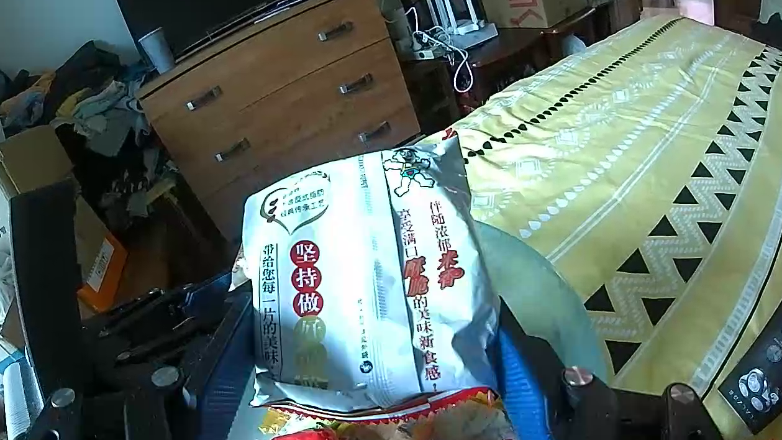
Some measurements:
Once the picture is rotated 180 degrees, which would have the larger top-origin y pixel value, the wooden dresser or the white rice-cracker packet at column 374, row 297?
the wooden dresser
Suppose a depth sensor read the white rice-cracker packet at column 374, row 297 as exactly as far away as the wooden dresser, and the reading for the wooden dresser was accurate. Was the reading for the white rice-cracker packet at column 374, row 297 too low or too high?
too high
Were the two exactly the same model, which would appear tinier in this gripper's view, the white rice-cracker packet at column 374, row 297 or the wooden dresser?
the wooden dresser
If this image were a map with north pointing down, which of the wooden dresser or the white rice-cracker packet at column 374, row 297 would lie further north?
the white rice-cracker packet
